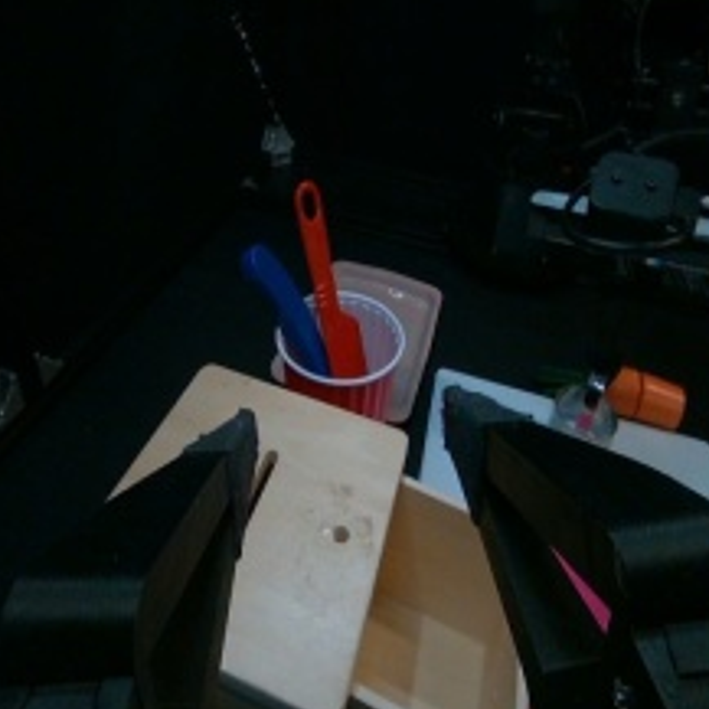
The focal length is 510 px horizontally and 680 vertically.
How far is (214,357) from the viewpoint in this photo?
0.534 metres

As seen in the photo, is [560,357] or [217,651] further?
[560,357]

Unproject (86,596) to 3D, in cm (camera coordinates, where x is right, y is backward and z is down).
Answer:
(-3.8, -7.1, 2.6)

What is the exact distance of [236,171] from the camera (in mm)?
789

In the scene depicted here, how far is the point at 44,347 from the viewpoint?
46.9 cm

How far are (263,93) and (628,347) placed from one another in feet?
2.040

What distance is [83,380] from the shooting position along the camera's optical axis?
0.493m

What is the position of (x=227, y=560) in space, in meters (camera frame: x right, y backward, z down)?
(-0.029, -0.117, 0.035)

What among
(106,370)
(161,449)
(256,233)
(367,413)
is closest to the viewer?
(161,449)

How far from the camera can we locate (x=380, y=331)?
1.366ft

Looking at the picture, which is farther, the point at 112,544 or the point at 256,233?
the point at 256,233

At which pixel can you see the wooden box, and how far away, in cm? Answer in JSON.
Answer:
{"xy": [321, 557], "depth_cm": 25.3}

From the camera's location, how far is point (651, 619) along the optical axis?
0.241ft

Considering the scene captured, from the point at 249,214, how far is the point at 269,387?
47.5cm

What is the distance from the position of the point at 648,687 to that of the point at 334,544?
0.199 m

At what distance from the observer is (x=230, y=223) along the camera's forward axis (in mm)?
732

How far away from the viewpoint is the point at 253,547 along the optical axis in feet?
0.829

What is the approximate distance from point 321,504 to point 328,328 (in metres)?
0.148
